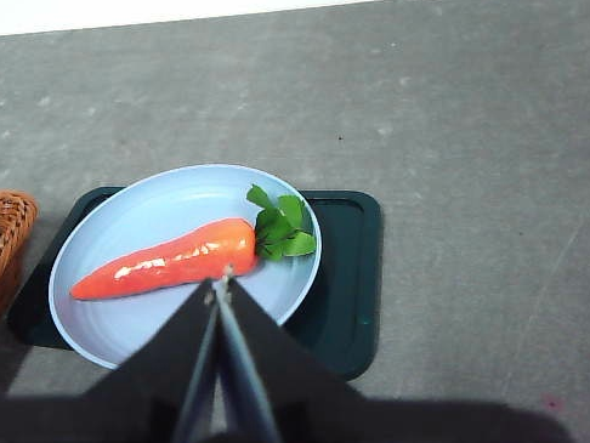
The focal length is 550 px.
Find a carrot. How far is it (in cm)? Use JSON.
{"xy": [197, 255], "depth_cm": 38.0}
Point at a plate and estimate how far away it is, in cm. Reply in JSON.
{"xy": [169, 203], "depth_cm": 46.0}
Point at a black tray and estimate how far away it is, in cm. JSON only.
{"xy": [334, 322], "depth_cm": 35.8}
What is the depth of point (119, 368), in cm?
8.7
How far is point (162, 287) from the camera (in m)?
0.396
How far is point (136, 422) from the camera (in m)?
0.054
